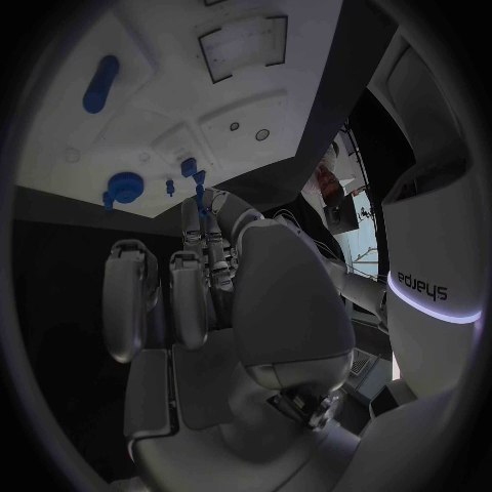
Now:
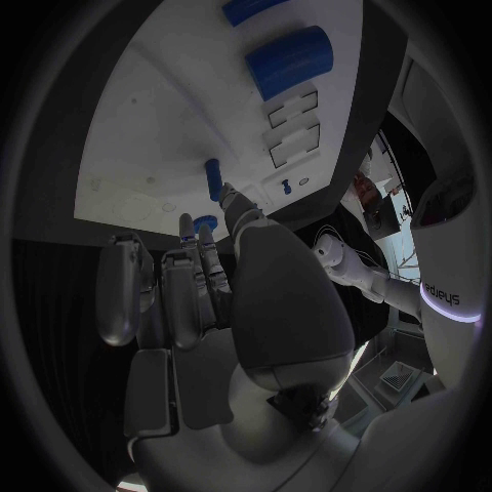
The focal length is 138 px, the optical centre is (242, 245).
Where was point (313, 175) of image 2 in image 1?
[275, 128]
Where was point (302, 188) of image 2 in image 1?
[260, 146]
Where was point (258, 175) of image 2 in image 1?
[194, 107]
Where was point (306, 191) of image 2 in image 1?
[266, 156]
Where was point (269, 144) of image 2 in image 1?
[201, 34]
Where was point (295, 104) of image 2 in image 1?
out of view
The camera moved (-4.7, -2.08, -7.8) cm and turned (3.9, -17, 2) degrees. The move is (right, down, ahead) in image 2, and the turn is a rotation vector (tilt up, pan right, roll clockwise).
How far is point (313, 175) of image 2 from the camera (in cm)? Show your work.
Same point in image 1: (275, 128)
Lens distortion: too large to triangulate
Depth by eye ~ 25.5 cm
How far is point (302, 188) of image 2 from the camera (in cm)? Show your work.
Same point in image 1: (260, 146)
Lens distortion: too large to triangulate
Depth by eye ~ 29.5 cm
